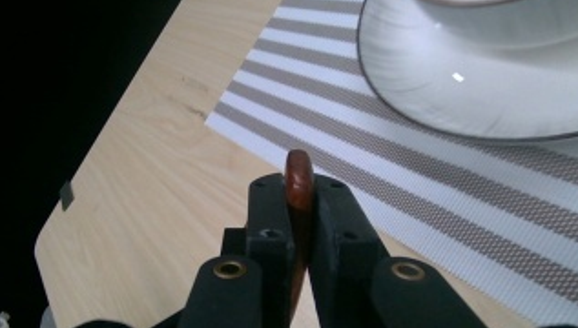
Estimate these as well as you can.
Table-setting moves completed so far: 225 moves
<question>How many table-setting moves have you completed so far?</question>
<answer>I have completed 225 moves so far.</answer>
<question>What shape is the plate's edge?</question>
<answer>Rounded, curved</answer>
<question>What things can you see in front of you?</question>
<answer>I can see a wooden table, a striped placemat, a white plate with a dish on it, and a reddish-brown object held in my gripper.</answer>
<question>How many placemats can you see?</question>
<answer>I can see one placemat.</answer>
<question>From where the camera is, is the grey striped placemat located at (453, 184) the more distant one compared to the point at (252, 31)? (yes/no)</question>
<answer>no</answer>
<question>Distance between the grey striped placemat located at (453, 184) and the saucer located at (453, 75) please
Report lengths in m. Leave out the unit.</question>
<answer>0.062</answer>
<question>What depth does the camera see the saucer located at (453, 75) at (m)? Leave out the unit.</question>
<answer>0.226</answer>
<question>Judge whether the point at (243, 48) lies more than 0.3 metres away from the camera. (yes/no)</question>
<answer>yes</answer>
